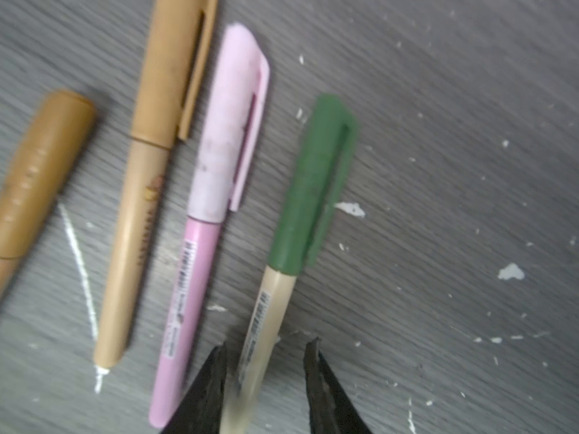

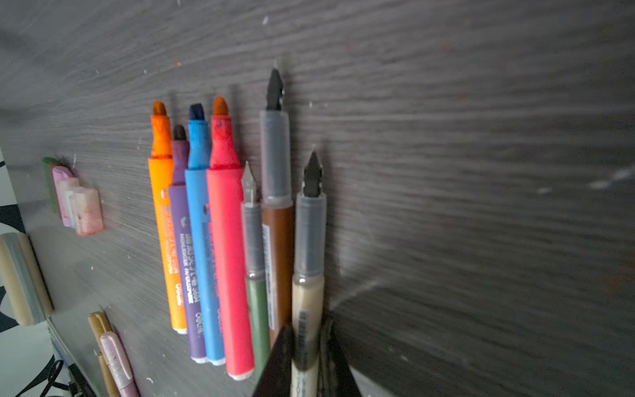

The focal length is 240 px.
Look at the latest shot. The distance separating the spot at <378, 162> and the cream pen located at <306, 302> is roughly 5.2cm.
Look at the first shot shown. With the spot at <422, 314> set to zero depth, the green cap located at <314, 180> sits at -2.3cm.
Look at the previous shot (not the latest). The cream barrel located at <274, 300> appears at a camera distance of 8.7cm.
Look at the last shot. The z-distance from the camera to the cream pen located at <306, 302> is 8.4cm.
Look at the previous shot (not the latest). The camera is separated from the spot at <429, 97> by 9.7cm.
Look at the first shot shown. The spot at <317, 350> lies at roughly 8.5cm from the camera.
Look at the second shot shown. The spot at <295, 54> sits 7.8cm from the camera.
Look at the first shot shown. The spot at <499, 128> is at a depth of 10.2cm.
